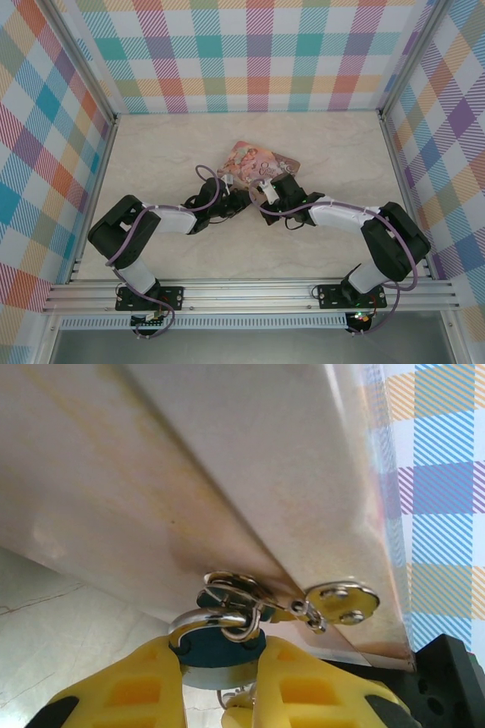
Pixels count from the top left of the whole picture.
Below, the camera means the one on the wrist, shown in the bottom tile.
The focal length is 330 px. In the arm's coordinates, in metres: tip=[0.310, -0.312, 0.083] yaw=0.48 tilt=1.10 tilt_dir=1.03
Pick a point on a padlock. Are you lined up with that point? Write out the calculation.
Padlock: at (216, 655)
Where the gripper would land if it went straight down: (80, 631)
Gap right in the image ≈ -0.010 m, ignoring height (the point only appears right of the landing spot because of the viewpoint)
Gap up in the image ≈ 0.005 m, ignoring height (the point only appears below the landing spot because of the viewpoint)
Image right, in the arm's axes = (cos(yaw), sin(yaw)) = (cos(0.48), sin(0.48)) = (0.887, 0.462)
Image up, in the arm's axes = (-sin(yaw), cos(yaw)) = (-0.462, 0.887)
Move = gap right * image right + gap up * image up = -0.010 * (0.887, 0.462) + 0.005 * (-0.462, 0.887) = (-0.011, 0.000) m
New position = tip + move = (0.310, -0.312) + (-0.011, 0.000) = (0.299, -0.312) m
Distance to move = sqrt((-0.011)^2 + 0.000^2) = 0.011 m
Lined up (within 0.02 m)? 0.011 < 0.02, so yes
